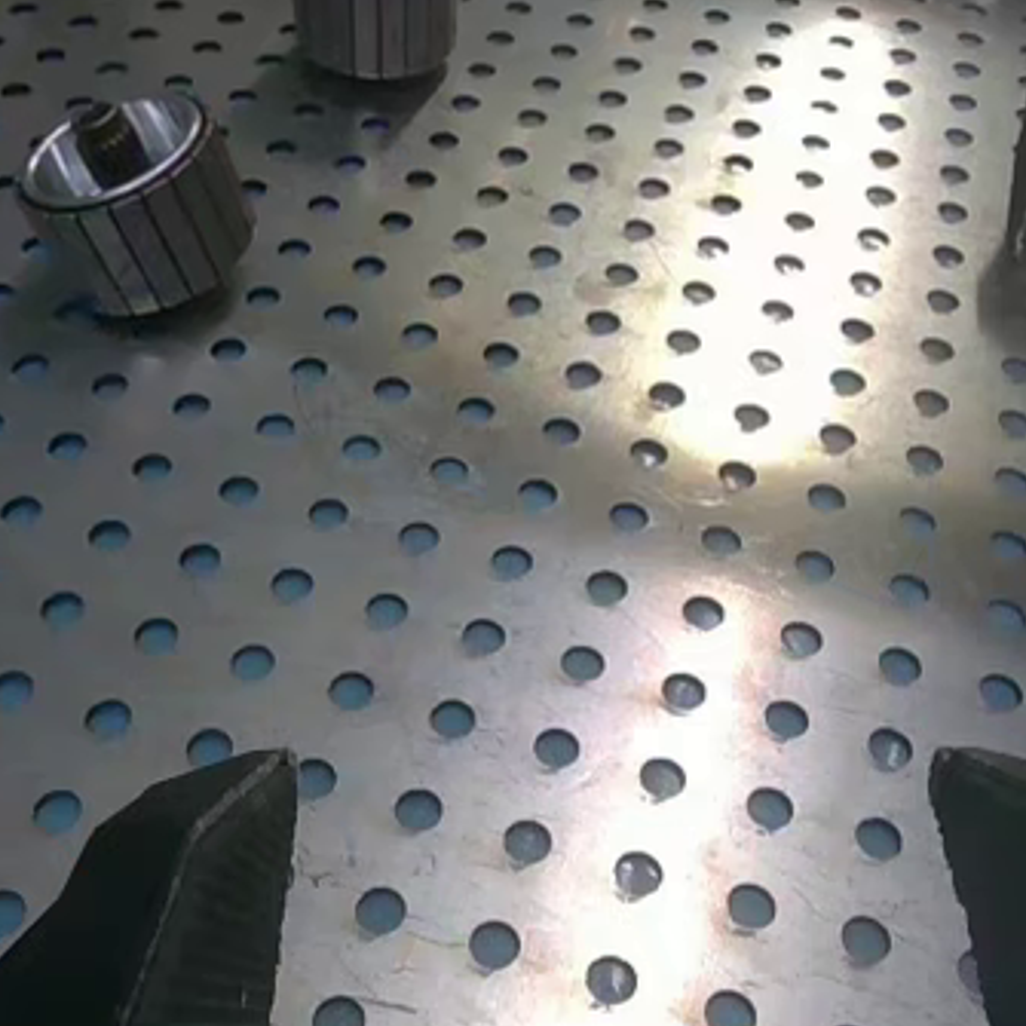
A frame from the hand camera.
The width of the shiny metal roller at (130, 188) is 3.2 centimeters.
